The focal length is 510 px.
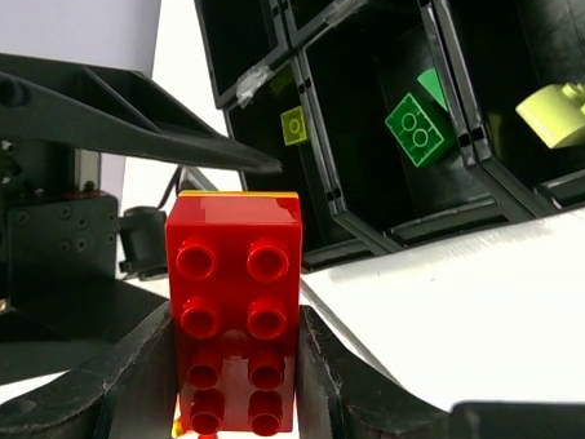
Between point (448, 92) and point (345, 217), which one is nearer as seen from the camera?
point (448, 92)

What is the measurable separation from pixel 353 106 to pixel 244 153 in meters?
0.264

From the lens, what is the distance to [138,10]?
0.755 meters

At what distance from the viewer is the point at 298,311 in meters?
0.129

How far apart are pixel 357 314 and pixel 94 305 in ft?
1.133

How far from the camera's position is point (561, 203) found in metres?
0.311

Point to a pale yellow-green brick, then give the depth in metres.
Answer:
[563, 115], 0.299 metres

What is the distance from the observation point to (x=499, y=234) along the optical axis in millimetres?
382

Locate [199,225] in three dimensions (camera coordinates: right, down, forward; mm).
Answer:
(-22, 1, 121)

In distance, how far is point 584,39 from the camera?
1.058ft

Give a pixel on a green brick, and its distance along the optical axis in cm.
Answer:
(415, 128), 39.8 cm

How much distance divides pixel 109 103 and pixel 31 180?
0.044 metres

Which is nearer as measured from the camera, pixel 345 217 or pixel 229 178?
pixel 345 217

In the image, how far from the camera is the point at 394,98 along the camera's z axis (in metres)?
0.434

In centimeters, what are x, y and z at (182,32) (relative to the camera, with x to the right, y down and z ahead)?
(-15.1, -25.4, 69.6)

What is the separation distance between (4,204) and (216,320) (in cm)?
10.3

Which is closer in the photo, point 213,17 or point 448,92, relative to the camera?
point 448,92

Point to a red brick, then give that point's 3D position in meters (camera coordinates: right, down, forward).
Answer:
[234,276], at (-0.015, 0.014, 0.125)

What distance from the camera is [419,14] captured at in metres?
0.392

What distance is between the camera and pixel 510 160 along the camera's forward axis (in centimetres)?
30.4
